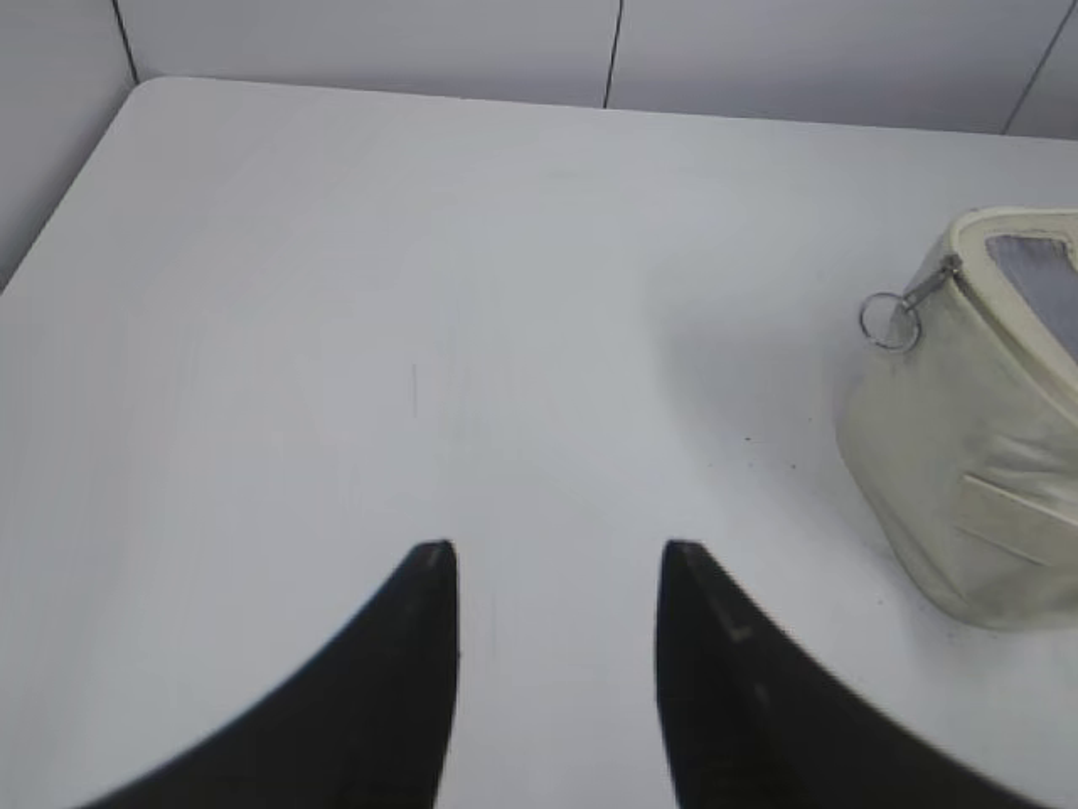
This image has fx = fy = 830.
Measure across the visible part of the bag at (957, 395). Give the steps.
Physical size ~ 18.6 cm
Opposite edges: (957, 219), (957, 619)
Size in pixels = 619 - 219 = 400 px
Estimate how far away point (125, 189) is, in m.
0.557
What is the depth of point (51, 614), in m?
0.358
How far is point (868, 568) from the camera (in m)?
0.411
